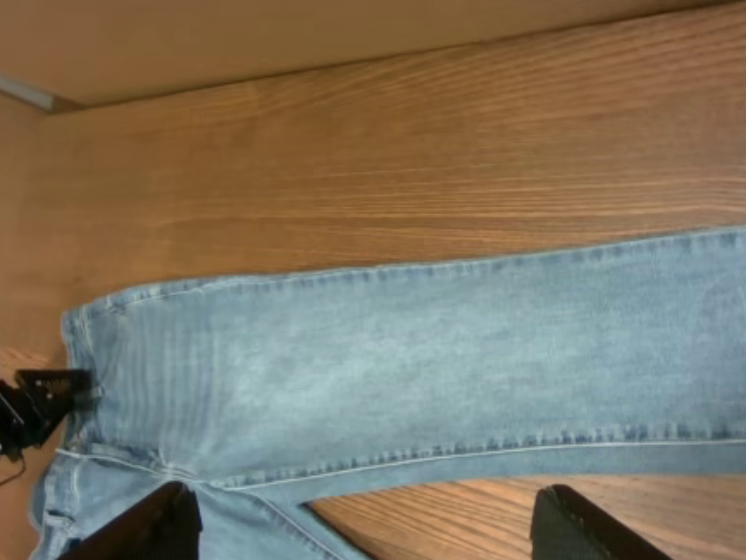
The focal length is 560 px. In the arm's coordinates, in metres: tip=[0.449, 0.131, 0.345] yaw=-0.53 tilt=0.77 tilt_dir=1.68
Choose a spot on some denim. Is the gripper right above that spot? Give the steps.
Denim: pixel (700, 352)
Spot straight below the gripper: (616, 430)
Offset right in the picture ≈ 0.056 m
Offset up in the picture ≈ 0.053 m
Picture right, in the arm's axes = (cos(yaw), sin(yaw)) = (cos(-0.53), sin(-0.53)) = (0.863, -0.506)
Picture up, in the arm's axes = (-sin(yaw), cos(yaw)) = (0.506, 0.863)
Move = offset right × picture right + offset up × picture up = 0.056 × (0.863, -0.506) + 0.053 × (0.506, 0.863) = (0.075, 0.017) m
Target = tip + move = (0.449, 0.131) + (0.075, 0.017) = (0.524, 0.148) m
Distance to move = √(0.075² + 0.017²) = 0.077 m
Lined up (within 0.02 m)? 0.077 ≥ 0.02, so no
